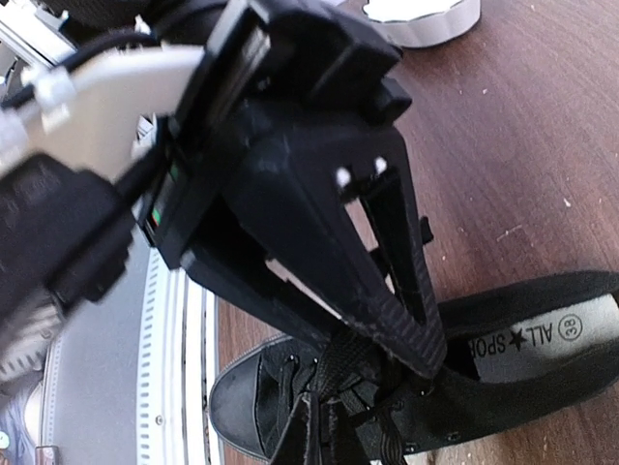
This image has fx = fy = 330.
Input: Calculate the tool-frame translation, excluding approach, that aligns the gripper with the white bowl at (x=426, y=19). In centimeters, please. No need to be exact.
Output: It's 10 centimeters right and 17 centimeters up.
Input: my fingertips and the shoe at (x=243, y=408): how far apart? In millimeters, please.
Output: 98 millimeters.
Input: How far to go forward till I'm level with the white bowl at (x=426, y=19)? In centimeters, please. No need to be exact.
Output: Estimated 25 centimeters.
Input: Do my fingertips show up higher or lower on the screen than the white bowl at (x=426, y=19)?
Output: The fingertips are lower in the camera image.
